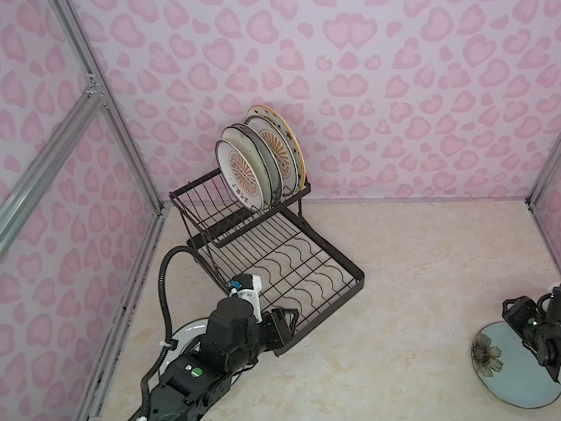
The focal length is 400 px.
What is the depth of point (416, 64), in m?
0.944
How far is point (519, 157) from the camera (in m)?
1.150
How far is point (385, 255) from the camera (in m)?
1.096
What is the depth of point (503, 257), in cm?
109.9
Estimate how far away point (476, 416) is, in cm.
83.7
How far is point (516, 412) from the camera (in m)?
0.829
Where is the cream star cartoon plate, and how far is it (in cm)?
(253, 111), 90.1 cm
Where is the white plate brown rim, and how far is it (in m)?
(234, 135), 0.835 m
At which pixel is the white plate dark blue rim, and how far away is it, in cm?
(267, 152), 82.3 cm
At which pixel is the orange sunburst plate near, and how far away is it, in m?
(237, 175), 0.959 m
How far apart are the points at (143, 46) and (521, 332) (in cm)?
103.0
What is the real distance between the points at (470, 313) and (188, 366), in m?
0.702
